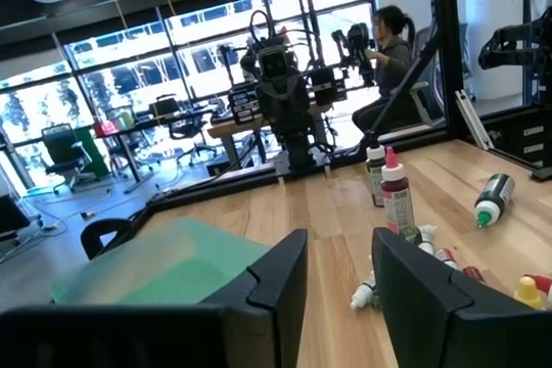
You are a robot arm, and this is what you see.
Input: If a crop mistakenly cut the placed bottle at (397, 198) out of the photo, which half was removed, left or right?
Output: right
Input: Reading the camera's view from left to right, is the gripper reached after the placed bottle at (397, 198)?
Output: no
Input: Towing the placed bottle at (397, 198) and the yellow cap at (529, 294) away from the lens together, is the placed bottle at (397, 198) the trailing one?
Output: no
Input: Gust hitting the yellow cap at (529, 294) on its outward-facing side: would it move left or right in the photo?
Output: left
Input: If the arm drove the camera straight at either of the yellow cap at (529, 294) or the placed bottle at (397, 198) at the same speed, which would leave more time to stop before impact?
Output: the placed bottle
